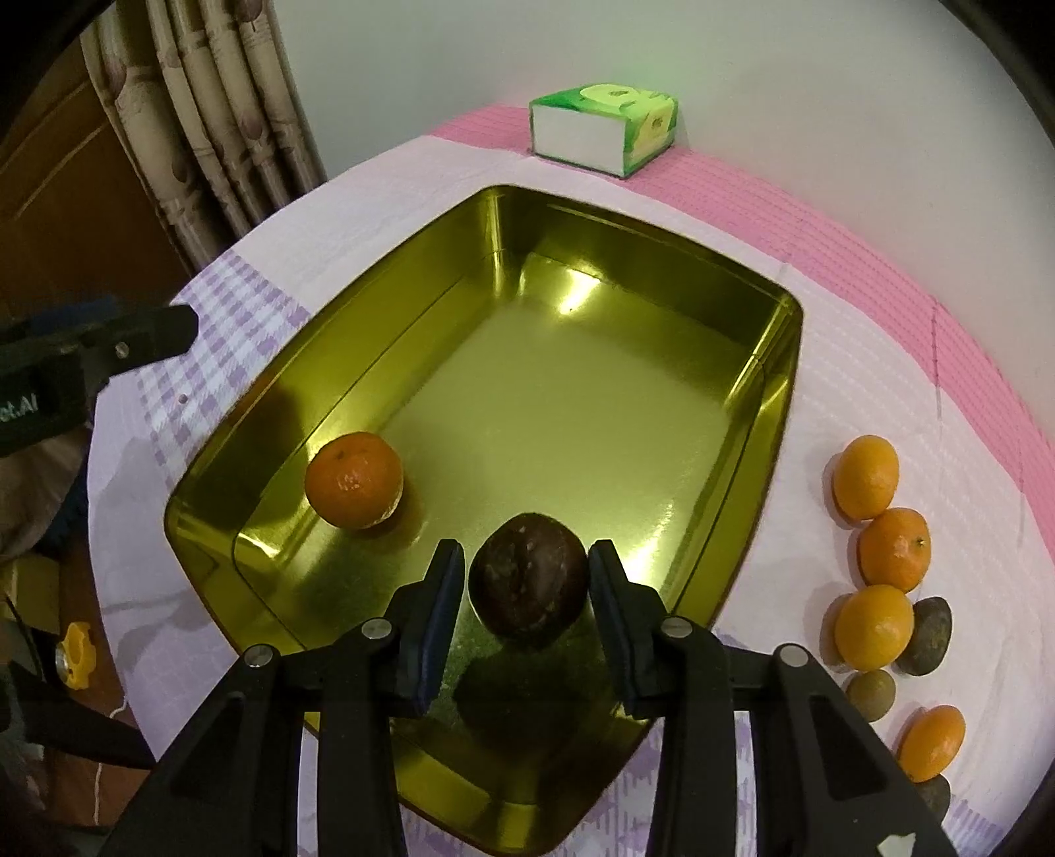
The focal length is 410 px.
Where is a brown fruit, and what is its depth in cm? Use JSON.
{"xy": [529, 575], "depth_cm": 9.6}
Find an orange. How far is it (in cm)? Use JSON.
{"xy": [353, 480], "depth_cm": 12.9}
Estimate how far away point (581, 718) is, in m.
0.117
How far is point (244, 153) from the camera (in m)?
0.584
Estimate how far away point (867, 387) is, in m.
0.174
